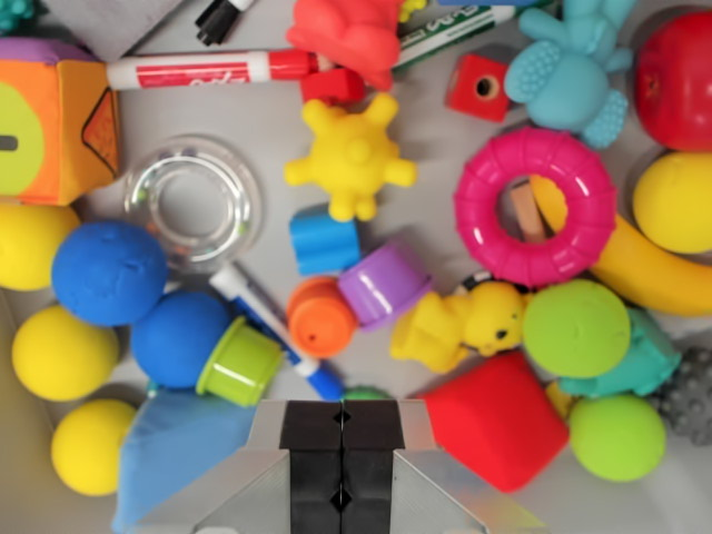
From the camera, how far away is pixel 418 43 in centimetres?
32.6

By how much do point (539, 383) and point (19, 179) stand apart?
341 millimetres

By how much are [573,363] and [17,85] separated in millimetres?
333

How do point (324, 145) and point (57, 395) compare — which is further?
point (57, 395)

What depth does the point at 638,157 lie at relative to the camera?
1.190ft

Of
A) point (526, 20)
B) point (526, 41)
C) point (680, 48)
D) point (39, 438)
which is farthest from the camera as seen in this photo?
point (39, 438)

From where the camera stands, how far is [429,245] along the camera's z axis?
380 mm

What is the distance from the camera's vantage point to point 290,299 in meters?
0.38

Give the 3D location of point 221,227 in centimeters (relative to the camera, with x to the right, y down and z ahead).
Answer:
(-9.3, -2.6, 36.3)

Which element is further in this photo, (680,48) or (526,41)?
(526,41)

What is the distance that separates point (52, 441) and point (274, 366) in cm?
16.5

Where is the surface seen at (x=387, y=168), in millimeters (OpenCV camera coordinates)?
(12, -56, 316)

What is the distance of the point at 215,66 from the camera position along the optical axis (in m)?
0.33

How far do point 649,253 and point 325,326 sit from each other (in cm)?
20.5

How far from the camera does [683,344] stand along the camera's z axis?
1.315 feet

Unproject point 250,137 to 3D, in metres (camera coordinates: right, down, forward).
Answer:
(-0.073, -0.083, 0.357)

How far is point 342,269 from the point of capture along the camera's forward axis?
0.36m

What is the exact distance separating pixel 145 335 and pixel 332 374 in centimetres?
12.7

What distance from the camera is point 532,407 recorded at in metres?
0.38

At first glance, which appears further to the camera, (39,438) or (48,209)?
(39,438)

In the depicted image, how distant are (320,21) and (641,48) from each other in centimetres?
18.7

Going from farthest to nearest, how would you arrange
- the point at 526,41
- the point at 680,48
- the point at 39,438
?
the point at 39,438 → the point at 526,41 → the point at 680,48

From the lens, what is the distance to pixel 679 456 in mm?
386
